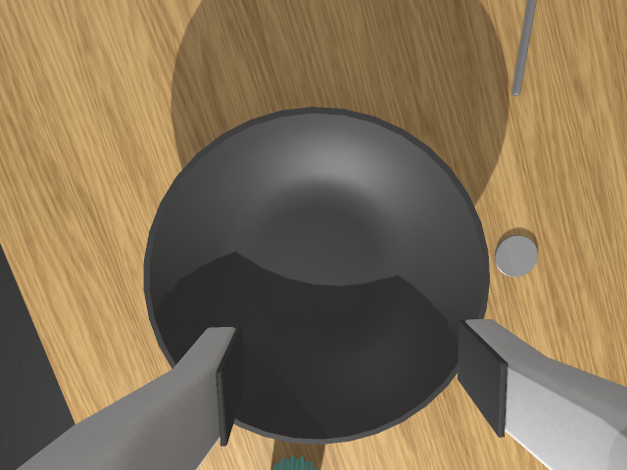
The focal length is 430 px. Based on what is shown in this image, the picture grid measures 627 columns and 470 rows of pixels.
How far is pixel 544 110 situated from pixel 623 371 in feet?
0.547

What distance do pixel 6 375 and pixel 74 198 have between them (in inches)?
43.87

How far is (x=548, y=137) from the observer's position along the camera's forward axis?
0.242 meters

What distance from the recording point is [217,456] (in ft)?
0.886

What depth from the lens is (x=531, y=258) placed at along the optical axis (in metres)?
0.250

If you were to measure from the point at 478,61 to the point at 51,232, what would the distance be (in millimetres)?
261

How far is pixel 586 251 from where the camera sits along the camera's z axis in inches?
9.90

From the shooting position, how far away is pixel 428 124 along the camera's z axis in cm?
24.1

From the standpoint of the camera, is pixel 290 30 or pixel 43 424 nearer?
pixel 290 30

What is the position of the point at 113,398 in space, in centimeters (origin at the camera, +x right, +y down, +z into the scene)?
(-12.3, 10.1, 26.4)

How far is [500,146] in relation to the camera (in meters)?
0.243

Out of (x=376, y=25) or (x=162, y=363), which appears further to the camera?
(x=162, y=363)

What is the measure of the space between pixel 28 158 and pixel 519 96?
0.278 meters

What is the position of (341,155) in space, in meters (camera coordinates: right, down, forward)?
(0.015, -0.042, 0.227)

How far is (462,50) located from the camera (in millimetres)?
235

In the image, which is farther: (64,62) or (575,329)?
(575,329)

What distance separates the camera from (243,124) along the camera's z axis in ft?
0.668

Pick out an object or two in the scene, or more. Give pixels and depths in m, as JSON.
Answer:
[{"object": "bowl", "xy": [320, 269], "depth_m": 0.249}, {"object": "coin", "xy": [515, 256], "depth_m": 0.250}]
